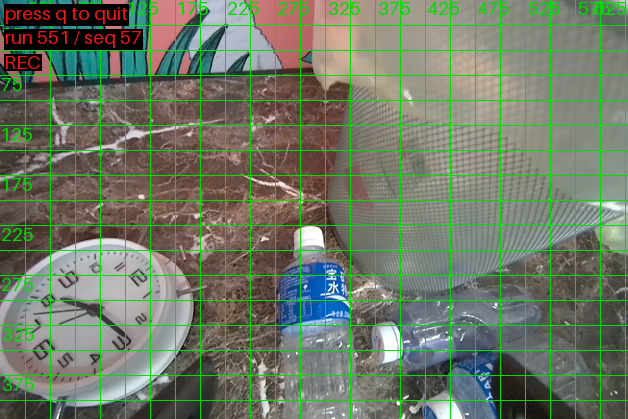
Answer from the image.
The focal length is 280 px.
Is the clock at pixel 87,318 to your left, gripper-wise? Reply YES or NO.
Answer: YES
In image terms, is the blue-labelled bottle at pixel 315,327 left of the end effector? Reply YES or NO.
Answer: YES
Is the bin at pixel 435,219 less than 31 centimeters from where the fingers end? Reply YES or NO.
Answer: YES
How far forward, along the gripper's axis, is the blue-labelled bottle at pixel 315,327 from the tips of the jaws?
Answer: about 10.2 centimeters
